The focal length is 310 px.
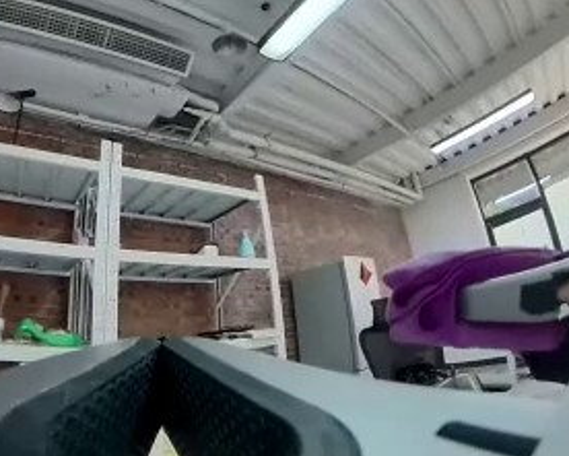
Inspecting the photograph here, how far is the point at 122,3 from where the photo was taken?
1376 mm

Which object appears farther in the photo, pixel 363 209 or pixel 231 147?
pixel 363 209

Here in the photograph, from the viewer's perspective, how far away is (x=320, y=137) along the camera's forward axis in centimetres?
354.5

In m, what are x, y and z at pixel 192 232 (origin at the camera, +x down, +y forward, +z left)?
(0.040, 2.327, 0.687)

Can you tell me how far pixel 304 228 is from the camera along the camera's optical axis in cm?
338.6

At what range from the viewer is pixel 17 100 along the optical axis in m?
1.083

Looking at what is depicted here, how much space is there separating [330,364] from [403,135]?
2480mm

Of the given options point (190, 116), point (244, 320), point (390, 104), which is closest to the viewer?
point (190, 116)

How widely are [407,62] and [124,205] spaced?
262.0 cm

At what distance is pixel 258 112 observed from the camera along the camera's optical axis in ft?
9.306

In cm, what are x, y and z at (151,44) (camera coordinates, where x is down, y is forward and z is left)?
(-109.5, 152.3, 71.2)

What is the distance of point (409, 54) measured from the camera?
254.0cm

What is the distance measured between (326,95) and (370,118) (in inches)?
30.49

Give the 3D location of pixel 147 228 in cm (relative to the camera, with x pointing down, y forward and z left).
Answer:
(1.4, 203.7, 94.2)

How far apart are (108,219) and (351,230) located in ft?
10.885

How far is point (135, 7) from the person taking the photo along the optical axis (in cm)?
144.1

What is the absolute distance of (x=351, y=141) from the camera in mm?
3827

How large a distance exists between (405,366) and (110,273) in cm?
150.1

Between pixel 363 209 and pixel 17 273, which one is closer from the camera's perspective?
pixel 17 273

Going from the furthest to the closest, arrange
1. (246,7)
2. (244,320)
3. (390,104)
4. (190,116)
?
(390,104) → (244,320) → (190,116) → (246,7)

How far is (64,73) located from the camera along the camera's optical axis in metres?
1.370

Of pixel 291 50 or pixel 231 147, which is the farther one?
pixel 231 147

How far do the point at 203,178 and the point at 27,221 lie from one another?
1.471m
